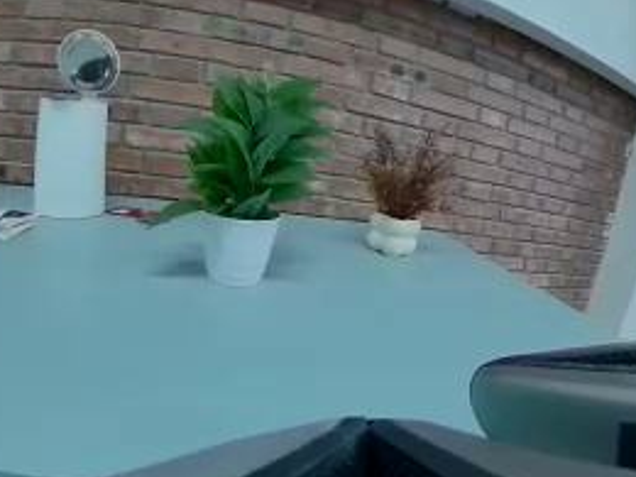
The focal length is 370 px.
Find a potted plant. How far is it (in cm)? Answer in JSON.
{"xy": [253, 152], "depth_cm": 39.3}
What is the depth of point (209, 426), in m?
0.235
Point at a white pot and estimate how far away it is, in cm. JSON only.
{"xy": [238, 248], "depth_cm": 43.9}
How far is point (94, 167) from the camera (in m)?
0.590
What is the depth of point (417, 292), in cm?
56.5
